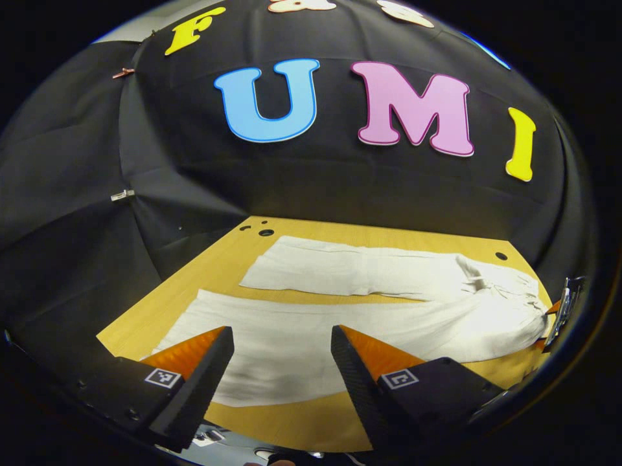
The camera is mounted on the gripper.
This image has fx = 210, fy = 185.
Next, the distance between point [195, 131] and the trousers @ [323, 336]. I need it in m. Digits only.
Answer:
0.777
Between point [444, 298] and point [451, 234], what's the distance? I need it in m. Digits only.
Answer:
0.340
From this vantage point, how far off is point [362, 284]? I need it in m. Digits only.
Answer:
0.442
Quick one: the trousers @ [323, 336] nearer the lens than point [444, 298]?
Answer:
yes
Order point [160, 214] and point [180, 336] by distance to the camera: which is closest?
Answer:
point [180, 336]
farther from camera: point [256, 348] than point [195, 131]?
Answer:
no
